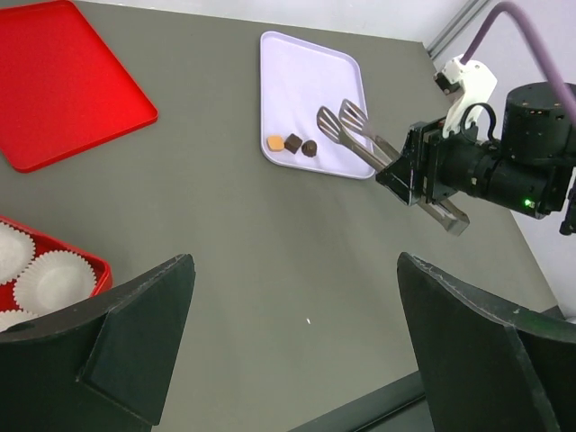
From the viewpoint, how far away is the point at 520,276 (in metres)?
0.71

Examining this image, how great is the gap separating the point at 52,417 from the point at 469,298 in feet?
0.33

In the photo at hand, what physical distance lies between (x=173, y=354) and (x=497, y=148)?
0.36 m

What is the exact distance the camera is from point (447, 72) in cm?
34.8

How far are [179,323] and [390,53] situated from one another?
0.88m

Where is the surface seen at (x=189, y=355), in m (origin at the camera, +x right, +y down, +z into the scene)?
(-0.125, 0.168, 0.425)

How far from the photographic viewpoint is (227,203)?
523 mm

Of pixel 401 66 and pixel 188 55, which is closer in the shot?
pixel 188 55

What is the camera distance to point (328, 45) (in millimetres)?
764

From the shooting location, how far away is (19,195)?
422 millimetres

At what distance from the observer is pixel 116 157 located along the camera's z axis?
486 mm

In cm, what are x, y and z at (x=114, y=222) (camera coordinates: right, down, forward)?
(-23.0, 0.8, 45.2)

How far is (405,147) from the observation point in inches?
16.11

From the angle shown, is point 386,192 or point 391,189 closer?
point 391,189

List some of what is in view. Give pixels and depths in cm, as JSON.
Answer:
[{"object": "lilac tray", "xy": [311, 76], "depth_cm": 70.0}, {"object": "dark square", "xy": [292, 142], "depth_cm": 59.8}]

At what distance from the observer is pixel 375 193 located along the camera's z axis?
2.116 feet

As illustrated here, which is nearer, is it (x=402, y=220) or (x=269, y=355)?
(x=269, y=355)

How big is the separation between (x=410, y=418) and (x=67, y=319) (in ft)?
1.78
